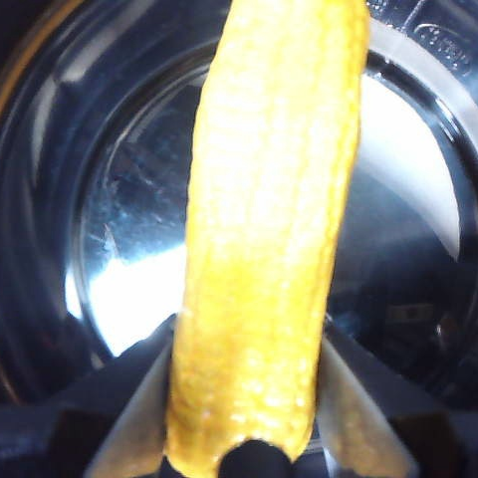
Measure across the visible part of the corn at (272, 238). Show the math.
Actual size ≈ 3.5 cm
Opposite edges: (186, 230), (336, 244)
Apparent size = √((336 - 186)² + (244 - 230)²) = 151 px
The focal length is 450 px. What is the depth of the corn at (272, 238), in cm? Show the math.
Distance = focal length · actual size / apparent size = 450 · 3.5 / 151 = 10.4 cm
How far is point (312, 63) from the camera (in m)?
0.101
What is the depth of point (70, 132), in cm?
14.7
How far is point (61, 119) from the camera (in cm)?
14.2
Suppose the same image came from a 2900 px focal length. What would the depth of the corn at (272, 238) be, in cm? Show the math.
Distance = focal length · actual size / apparent size = 2900 · 3.5 / 151 = 67.2 cm
